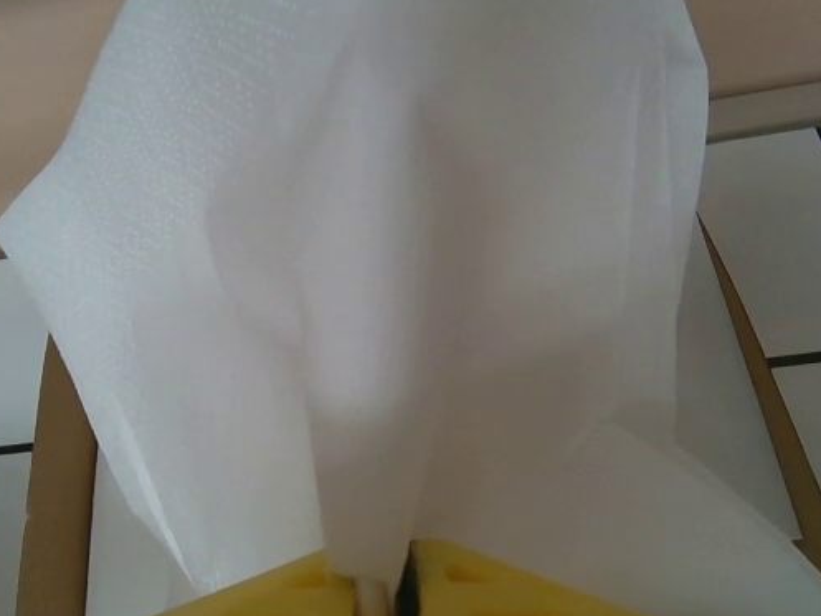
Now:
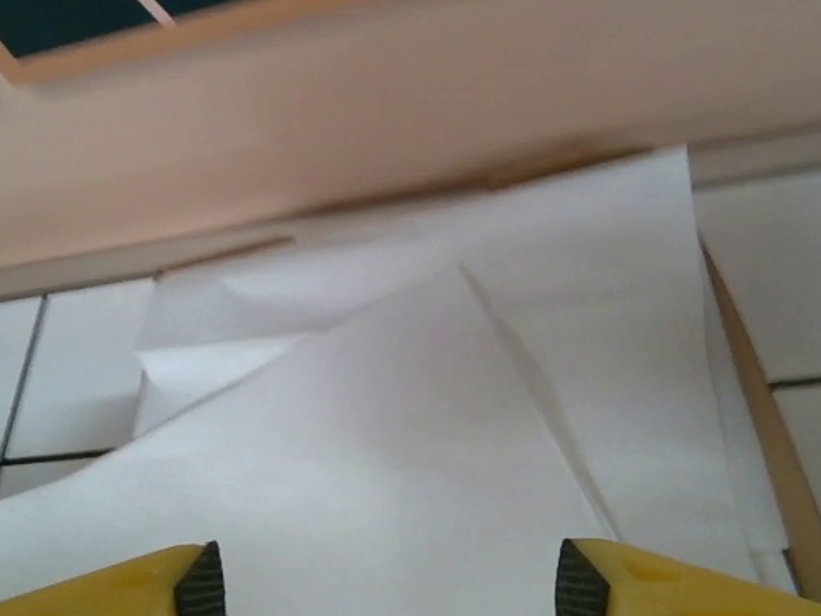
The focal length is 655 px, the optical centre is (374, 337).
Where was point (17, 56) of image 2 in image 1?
out of view
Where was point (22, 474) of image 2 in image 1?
out of view
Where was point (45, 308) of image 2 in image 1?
out of view
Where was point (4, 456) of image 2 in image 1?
out of view
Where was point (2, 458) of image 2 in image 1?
out of view
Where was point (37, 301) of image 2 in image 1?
out of view
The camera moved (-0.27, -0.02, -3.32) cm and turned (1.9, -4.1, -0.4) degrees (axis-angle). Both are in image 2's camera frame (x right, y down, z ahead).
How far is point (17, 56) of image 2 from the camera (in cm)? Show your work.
Same point in image 1: out of view, so can't triangulate
Depth by eye ≈ 27.8 cm
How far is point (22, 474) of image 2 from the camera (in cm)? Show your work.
Same point in image 1: out of view, so can't triangulate
Depth by eye ≈ 31.5 cm
